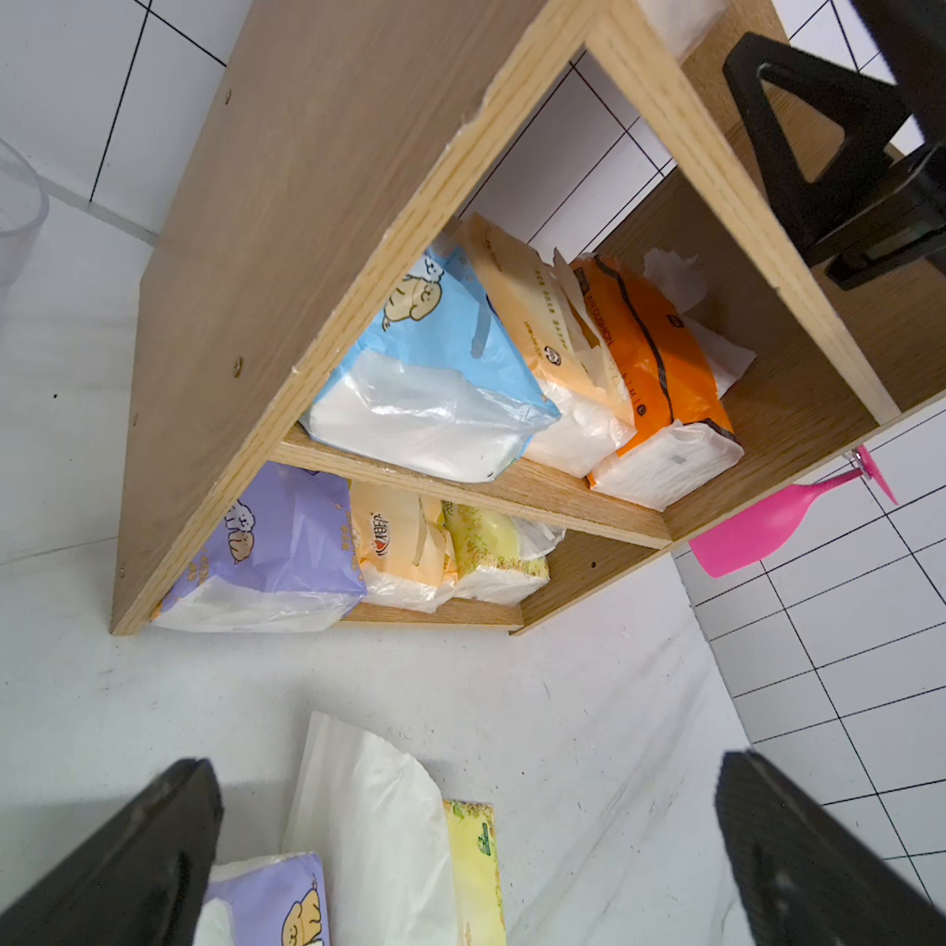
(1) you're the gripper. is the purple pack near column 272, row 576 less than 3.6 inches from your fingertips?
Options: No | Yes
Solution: No
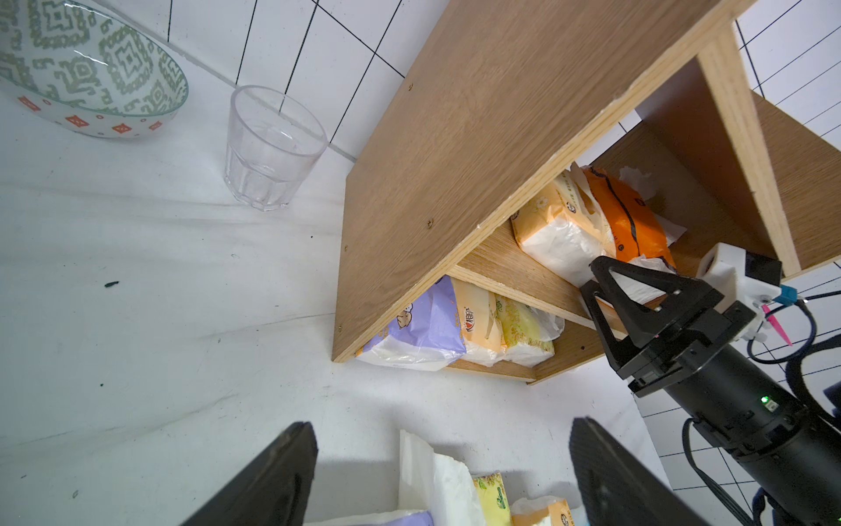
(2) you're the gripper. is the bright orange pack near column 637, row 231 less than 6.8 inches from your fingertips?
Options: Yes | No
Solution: No
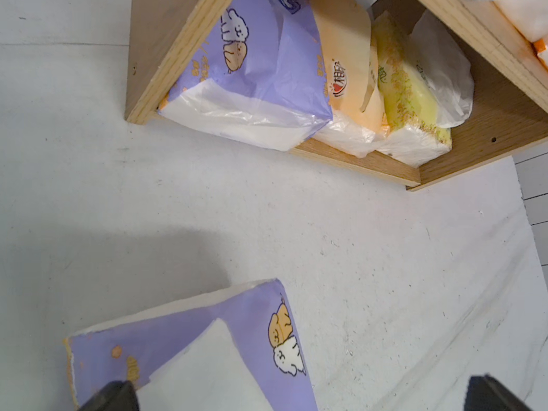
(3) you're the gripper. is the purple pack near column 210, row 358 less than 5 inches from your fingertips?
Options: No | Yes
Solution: Yes
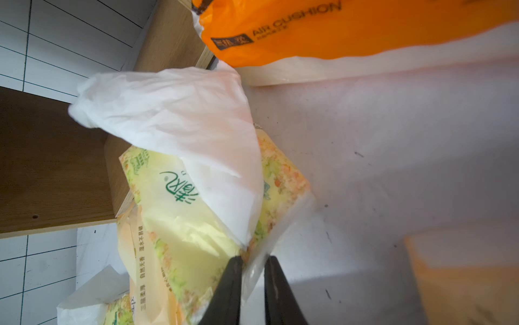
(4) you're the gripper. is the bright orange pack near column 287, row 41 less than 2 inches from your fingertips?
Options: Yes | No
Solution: No
